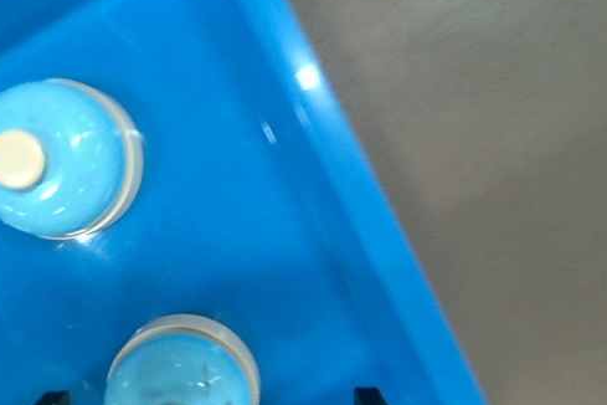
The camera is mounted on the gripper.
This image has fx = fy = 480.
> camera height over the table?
about 20.3cm
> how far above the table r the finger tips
about 4.8cm
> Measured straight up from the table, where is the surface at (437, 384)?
about 3.2cm
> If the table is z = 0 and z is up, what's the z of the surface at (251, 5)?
about 3.1cm
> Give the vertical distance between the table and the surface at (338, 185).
about 3.2cm
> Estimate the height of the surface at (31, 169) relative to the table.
about 4.3cm
